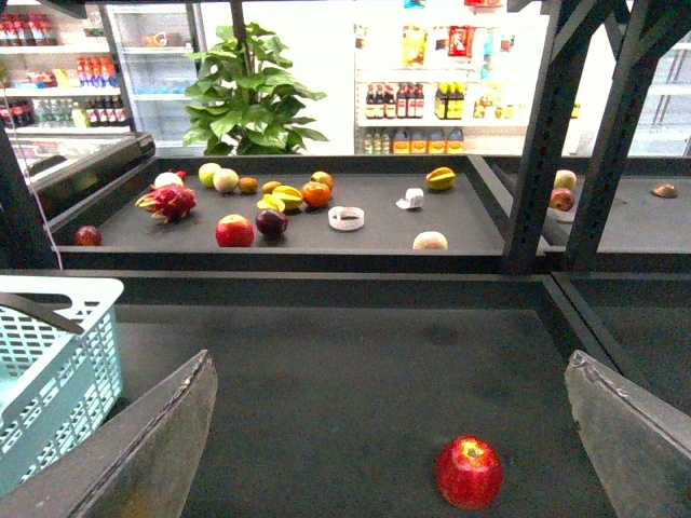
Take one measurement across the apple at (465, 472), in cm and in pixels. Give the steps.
Real size ≈ 7.7 cm
Edge pixels: (435, 472), (502, 472)
Apparent size = 502 - 435 = 67 px
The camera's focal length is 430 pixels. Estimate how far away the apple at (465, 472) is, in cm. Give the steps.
Depth = focal length · real size / apparent size = 430 · 7.7 / 67 = 49.4 cm
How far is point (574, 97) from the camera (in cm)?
69.7
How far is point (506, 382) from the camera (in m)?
0.686
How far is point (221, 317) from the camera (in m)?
0.842
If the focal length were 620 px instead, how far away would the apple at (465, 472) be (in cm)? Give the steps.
Depth = focal length · real size / apparent size = 620 · 7.7 / 67 = 71.3 cm
